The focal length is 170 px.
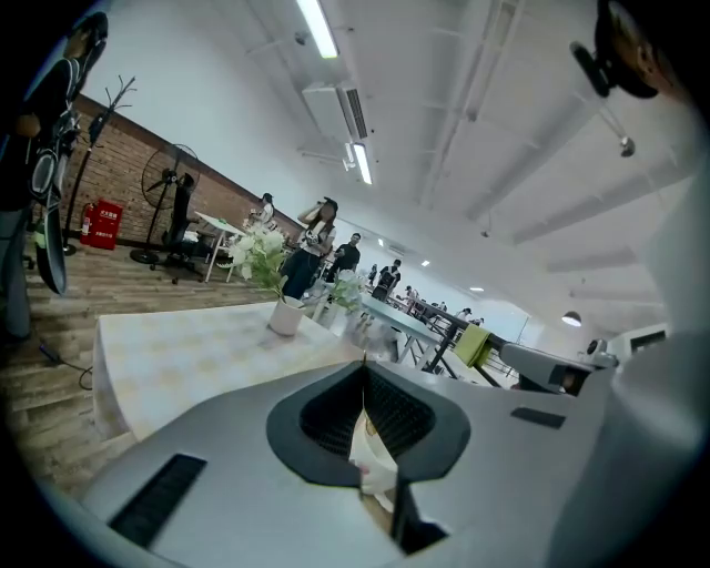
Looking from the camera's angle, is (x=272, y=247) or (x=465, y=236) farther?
(x=465, y=236)

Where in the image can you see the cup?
(374, 458)

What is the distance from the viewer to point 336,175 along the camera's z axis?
173.72 inches

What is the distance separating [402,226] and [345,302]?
174.29 inches

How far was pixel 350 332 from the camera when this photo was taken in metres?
2.689

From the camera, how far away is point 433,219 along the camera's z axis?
4127 mm

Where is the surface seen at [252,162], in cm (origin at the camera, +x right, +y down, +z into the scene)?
(-186.3, -214.1, 229.7)

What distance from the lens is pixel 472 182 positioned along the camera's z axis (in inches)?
100.82

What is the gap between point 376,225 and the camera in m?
4.576

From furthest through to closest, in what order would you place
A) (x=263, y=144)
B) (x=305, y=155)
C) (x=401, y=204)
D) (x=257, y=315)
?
(x=401, y=204) > (x=305, y=155) > (x=263, y=144) > (x=257, y=315)

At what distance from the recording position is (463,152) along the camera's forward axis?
6.668 ft

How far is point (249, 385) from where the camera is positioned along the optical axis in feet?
0.767

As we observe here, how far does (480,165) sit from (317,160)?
3.596 metres

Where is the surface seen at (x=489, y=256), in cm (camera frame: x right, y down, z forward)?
(354.6, -70.3, 378.3)

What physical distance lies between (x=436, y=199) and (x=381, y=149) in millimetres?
1825

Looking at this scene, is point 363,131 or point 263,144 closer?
point 363,131

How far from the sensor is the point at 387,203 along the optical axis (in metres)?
4.415

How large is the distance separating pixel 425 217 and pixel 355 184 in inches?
89.11
